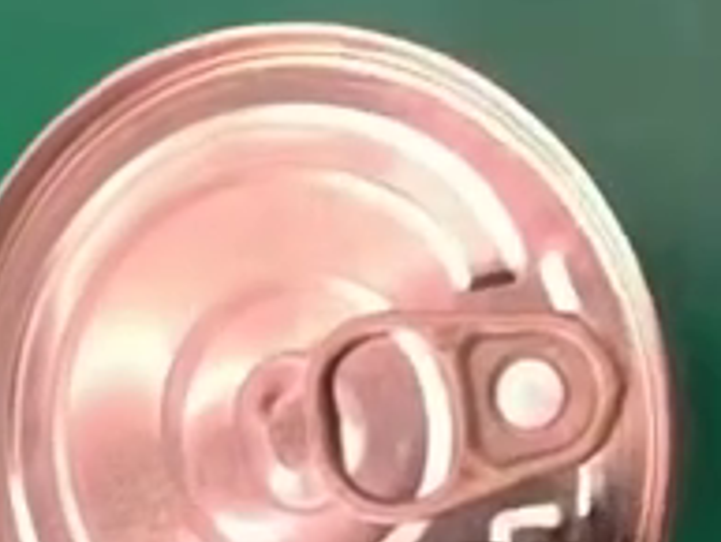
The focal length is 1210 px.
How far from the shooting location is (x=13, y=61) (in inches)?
7.62

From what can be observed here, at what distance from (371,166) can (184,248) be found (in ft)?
0.07

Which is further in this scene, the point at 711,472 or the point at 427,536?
the point at 711,472

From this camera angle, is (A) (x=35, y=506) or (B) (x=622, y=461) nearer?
(B) (x=622, y=461)

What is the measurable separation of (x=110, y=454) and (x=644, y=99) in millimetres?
79

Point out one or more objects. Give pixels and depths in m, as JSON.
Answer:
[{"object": "gold-lidded can", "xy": [300, 416], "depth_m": 0.120}]

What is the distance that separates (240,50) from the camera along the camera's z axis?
12.6cm

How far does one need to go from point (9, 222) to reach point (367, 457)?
4.8 cm

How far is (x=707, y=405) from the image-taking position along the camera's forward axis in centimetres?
14.8

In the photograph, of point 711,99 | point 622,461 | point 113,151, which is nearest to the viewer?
point 622,461

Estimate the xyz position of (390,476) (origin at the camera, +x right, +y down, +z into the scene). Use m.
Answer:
(0.003, 0.020, 0.116)

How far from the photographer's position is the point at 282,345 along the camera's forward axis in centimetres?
12.4

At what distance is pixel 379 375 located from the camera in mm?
117

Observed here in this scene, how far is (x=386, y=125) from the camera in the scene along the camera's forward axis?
0.12 metres

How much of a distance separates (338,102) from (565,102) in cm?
4.5

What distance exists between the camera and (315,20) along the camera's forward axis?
0.17 metres

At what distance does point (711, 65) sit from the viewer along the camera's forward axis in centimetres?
15.1

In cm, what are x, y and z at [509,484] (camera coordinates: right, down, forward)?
(1.4, 2.0, 11.0)
